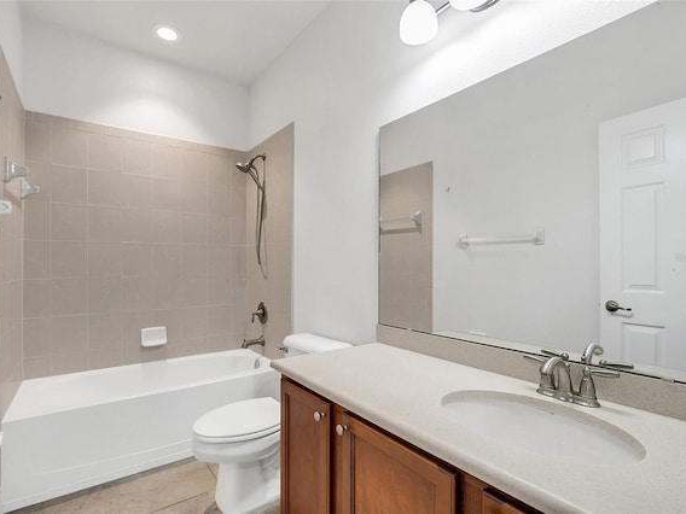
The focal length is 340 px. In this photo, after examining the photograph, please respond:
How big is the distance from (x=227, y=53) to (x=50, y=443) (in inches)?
109

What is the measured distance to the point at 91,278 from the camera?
2.41 metres

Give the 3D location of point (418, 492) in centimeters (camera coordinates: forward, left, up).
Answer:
(80, -17, -55)

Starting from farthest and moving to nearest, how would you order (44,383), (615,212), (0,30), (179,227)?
(179,227), (44,383), (0,30), (615,212)

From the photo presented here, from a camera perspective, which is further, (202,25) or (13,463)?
(202,25)

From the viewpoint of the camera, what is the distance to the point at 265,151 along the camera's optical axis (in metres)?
2.82

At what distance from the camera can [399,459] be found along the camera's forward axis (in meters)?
0.84

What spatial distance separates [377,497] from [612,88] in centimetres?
131

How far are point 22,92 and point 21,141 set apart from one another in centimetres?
34

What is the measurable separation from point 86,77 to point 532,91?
9.29ft

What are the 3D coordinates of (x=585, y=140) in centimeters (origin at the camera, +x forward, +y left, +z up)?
(105, -73, 35)

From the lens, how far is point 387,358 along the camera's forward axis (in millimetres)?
1374

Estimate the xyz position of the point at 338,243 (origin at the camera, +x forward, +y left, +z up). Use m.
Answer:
(2.01, 0.03, 0.08)

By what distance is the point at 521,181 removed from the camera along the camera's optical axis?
121 centimetres

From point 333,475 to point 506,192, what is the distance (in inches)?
43.9

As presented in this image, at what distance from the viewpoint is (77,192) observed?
2.37 metres

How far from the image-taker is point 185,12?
2.12m

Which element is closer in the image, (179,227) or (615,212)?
(615,212)

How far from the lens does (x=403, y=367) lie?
4.13ft

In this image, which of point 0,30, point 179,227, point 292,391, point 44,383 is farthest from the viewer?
point 179,227

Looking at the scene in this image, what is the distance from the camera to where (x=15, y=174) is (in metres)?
1.70

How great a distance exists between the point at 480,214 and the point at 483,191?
0.09 m

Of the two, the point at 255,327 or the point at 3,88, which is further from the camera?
the point at 255,327
